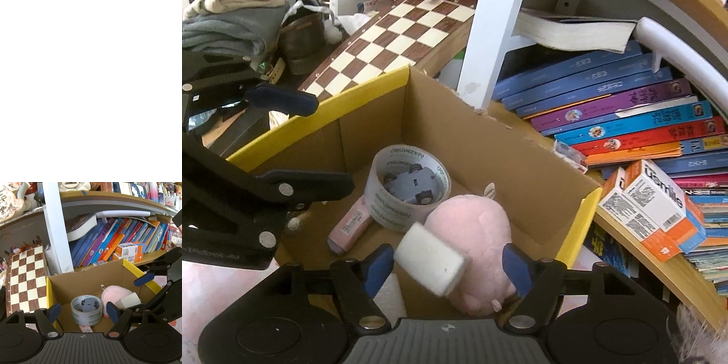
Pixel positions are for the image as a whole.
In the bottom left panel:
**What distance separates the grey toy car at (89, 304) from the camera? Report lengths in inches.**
Estimated at 10.4 in.

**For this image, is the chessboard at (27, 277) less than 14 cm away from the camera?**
no

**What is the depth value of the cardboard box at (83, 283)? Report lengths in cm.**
30.4 cm.

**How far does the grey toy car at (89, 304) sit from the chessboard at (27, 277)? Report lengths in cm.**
About 19.8 cm apart.

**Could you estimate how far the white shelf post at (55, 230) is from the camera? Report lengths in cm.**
The camera is 25.2 cm from the white shelf post at (55, 230).

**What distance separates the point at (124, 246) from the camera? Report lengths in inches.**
The point at (124, 246) sits about 15.7 in away.

